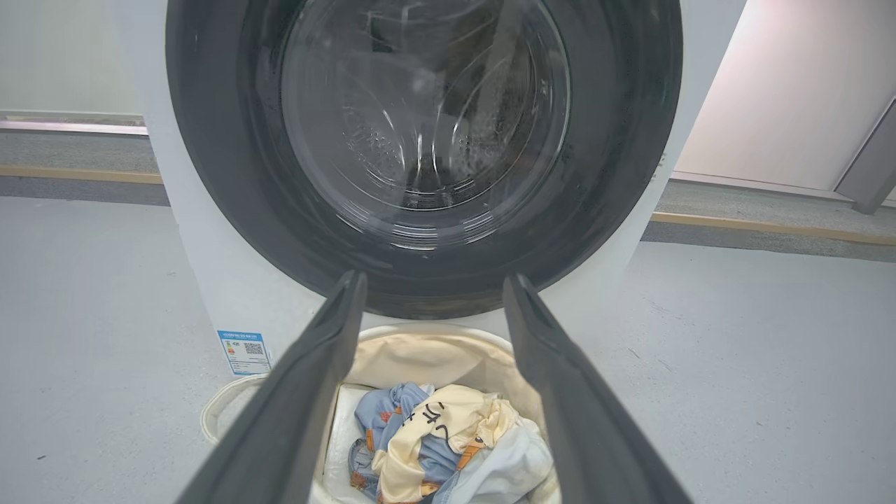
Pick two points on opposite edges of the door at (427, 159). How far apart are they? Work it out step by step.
Actual span ≈ 47.2 cm
Edge pixels: (192, 159), (658, 159)
Span in the image = 658 - 192 = 466 px
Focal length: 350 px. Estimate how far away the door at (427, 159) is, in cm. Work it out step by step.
Distance from the camera = focal length * actual span / span in the image = 350 * 47.2 / 466 = 35.5 cm
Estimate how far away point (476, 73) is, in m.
0.368
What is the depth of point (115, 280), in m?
0.784
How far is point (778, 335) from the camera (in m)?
0.841
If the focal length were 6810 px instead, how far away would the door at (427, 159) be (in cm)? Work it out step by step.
Distance from the camera = focal length * actual span / span in the image = 6810 * 47.2 / 466 = 689.8 cm
